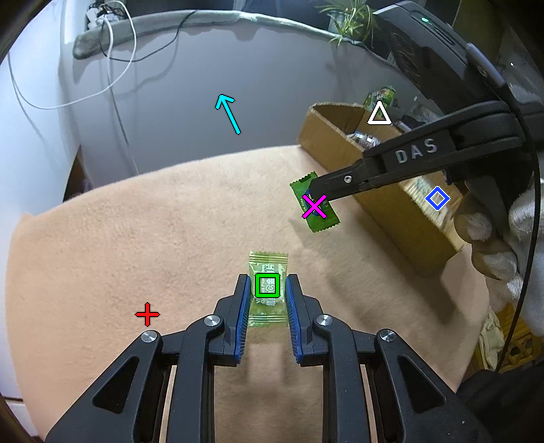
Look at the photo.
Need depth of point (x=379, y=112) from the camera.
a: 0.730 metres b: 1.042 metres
a
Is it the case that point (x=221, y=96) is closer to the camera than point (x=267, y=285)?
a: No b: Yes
a
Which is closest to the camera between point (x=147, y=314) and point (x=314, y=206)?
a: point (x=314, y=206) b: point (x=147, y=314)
b
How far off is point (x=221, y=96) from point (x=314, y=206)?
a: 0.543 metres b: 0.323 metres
a
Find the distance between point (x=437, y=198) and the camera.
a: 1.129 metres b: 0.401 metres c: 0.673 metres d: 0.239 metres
d
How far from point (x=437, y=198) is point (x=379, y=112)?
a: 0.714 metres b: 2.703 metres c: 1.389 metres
a
